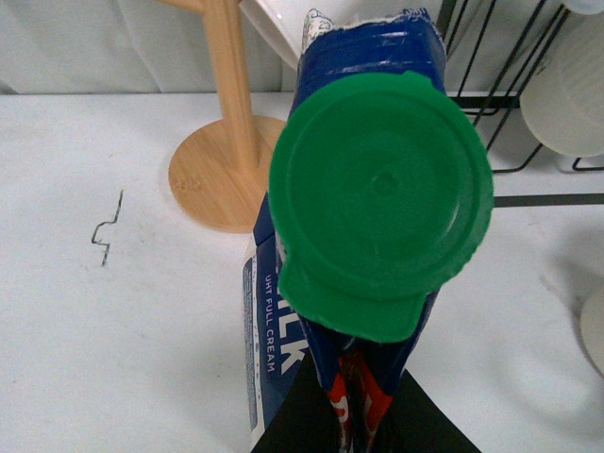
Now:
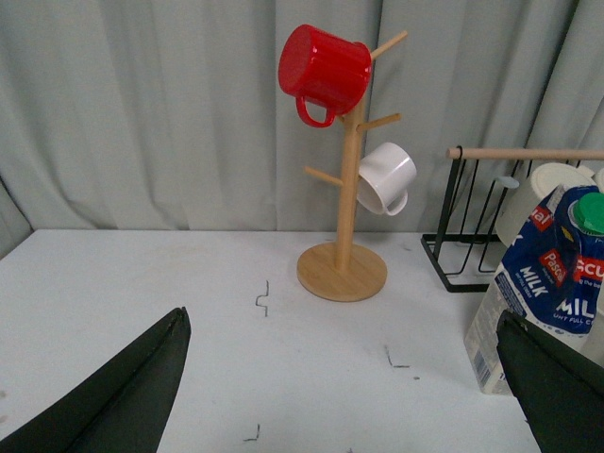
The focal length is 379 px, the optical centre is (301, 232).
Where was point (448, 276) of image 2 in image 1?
hidden
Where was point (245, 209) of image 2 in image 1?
[86, 57]
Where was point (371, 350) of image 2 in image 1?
hidden
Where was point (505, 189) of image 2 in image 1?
[565, 12]
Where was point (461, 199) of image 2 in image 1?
[469, 32]
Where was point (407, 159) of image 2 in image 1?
out of view
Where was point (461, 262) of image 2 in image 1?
hidden
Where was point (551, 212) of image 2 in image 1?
out of view
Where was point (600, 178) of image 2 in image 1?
out of view
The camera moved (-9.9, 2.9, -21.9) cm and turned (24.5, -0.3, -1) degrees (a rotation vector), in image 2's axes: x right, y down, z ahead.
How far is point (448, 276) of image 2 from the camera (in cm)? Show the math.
Same point in image 1: hidden, so can't triangulate
Estimated depth ~ 52.5 cm
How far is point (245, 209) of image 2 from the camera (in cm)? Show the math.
Same point in image 1: (86, 57)
Lens distortion: small
With the camera's turn undone = (86, 57) rotated by (-24.5, 0.3, 1) degrees = (110, 227)
Disparity in x = 110 - 245 = -135 px
Pixels from centre = 110 - 301 = -191 px
Depth = (focal length * move right - pixels from centre * move ahead) / disparity = (379 * (-9.9) - (-191) * (-21.9)) / (-135) = (-3752.1 - 4182.9) / (-135) = -7935 / (-135) = 58.8 cm
